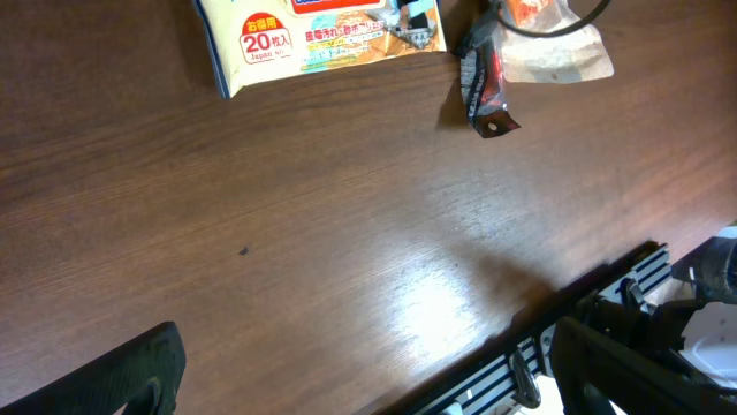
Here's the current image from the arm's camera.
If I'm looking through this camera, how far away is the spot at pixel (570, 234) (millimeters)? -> Looks like 505 millimeters.
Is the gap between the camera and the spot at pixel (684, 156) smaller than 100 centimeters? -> Yep
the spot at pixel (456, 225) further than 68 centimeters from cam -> Nope
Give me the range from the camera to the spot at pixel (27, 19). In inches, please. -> About 9.9 inches from the camera.
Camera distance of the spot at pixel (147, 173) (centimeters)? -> Around 28.9 centimeters.
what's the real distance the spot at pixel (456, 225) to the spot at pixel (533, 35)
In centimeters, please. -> It's about 22.3 centimeters.
